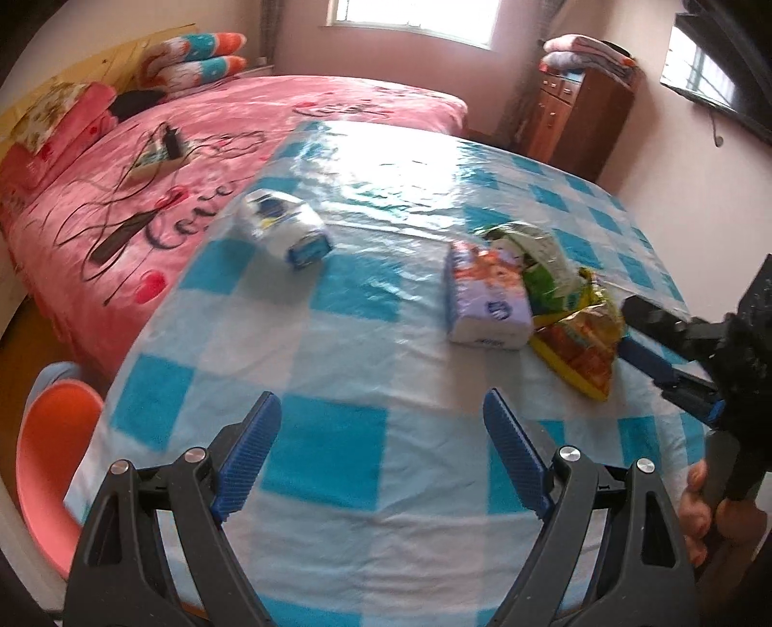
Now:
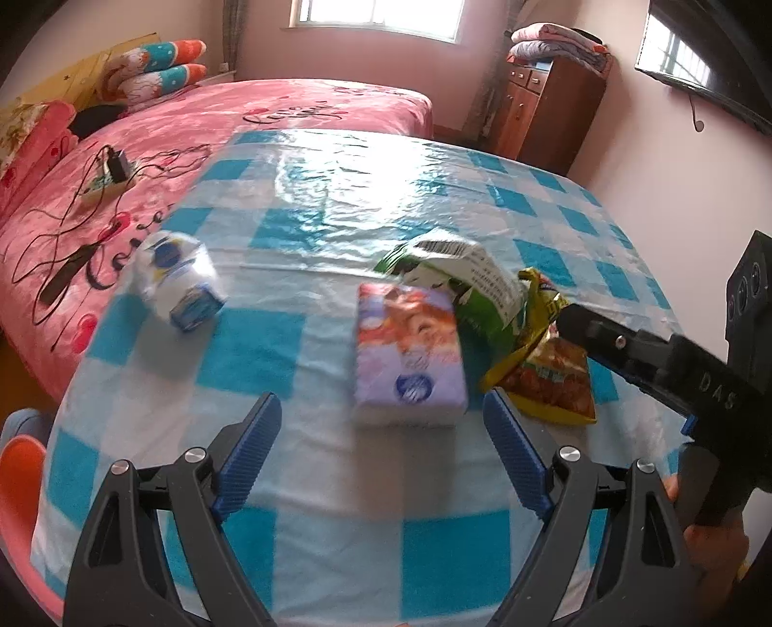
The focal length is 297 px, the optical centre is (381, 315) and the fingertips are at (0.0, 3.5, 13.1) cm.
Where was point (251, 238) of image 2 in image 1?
[343, 205]
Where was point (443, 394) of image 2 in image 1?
[518, 316]
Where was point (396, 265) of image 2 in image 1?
[486, 233]
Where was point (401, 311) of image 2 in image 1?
[483, 260]
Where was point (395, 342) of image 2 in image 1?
[482, 280]
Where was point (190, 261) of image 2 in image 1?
[298, 213]
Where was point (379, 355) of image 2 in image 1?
[472, 287]
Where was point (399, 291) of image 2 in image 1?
[480, 248]
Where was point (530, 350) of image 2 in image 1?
[568, 315]
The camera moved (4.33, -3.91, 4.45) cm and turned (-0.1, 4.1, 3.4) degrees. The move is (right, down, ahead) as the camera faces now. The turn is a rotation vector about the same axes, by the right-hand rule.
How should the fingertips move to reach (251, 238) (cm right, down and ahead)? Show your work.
In image 1: (343, 205)
Lens distortion: too large to triangulate
Estimated depth: about 21.1 cm
Right of the camera: about -10.2 cm
Down from the camera: about -6.0 cm
From the fingertips = (right, down, depth) - fingertips = (-10.2, -6.0, 21.1) - (0.0, 3.5, 13.1) = (-10.2, -9.5, 8.0) cm
If I closed now, would that point be between the fingertips? no
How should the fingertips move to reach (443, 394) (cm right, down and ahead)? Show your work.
In image 1: (518, 316)
Lens distortion: small
With the camera's turn undone = (518, 316) rotated by (0.1, -4.1, -3.4) degrees = (493, 308)
Disparity in y = 308 - 394 = -86 px
Pixels from centre = 308 - 315 = -7 px
Depth = (focal length * move down - pixels from centre * move ahead) / disparity = (297 * (-3.91) - (-7) * 4.45) / (-86) = (-1161.27 - (-31.15)) / (-86) = -1130.12 / (-86) = 13.1 cm
Right of the camera: about 2.9 cm
Down from the camera: about 3.7 cm
From the fingertips = (right, down, depth) - fingertips = (2.9, 3.7, 13.1) - (0.0, 3.5, 13.1) = (2.9, 0.2, 0.0) cm
If I closed now, would that point be between the fingertips? maybe
